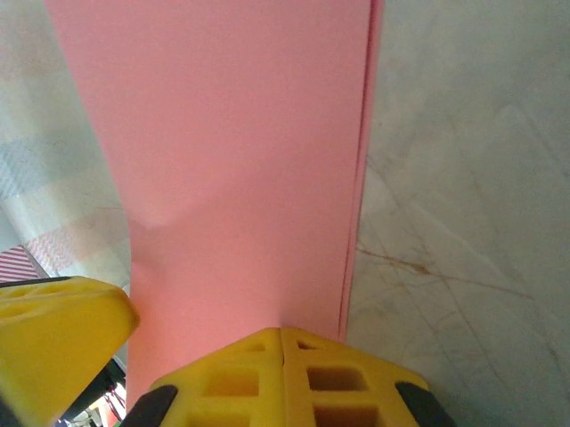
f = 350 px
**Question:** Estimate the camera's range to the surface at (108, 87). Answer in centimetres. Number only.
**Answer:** 9.5

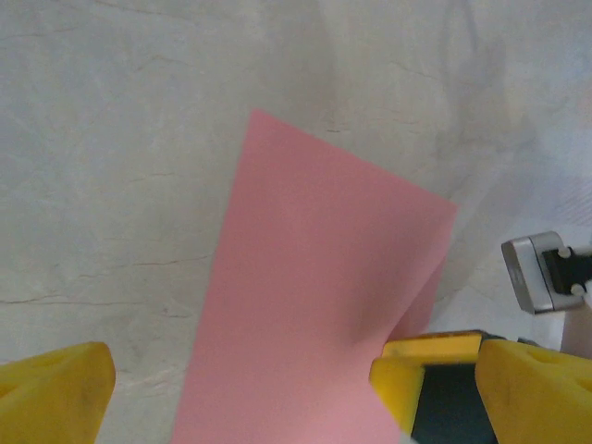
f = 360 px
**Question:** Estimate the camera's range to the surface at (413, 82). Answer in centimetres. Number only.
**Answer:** 22.5

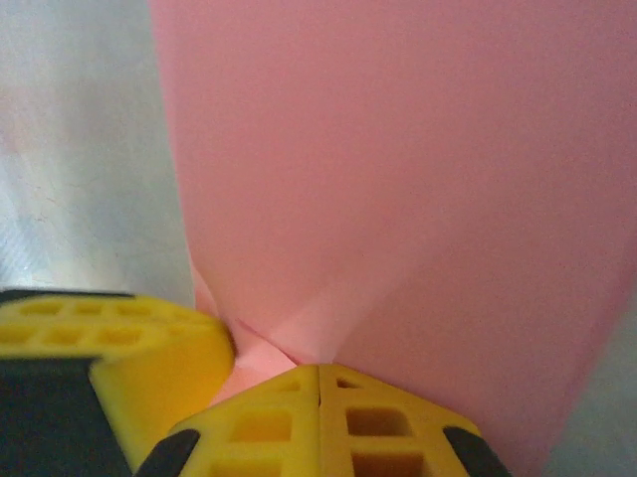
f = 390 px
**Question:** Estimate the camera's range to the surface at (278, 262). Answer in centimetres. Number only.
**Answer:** 9.1

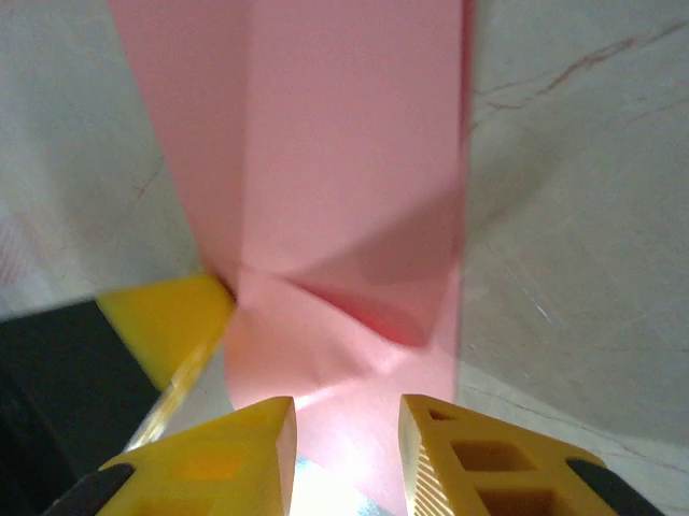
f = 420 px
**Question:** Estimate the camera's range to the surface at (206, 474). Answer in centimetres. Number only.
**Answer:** 7.4

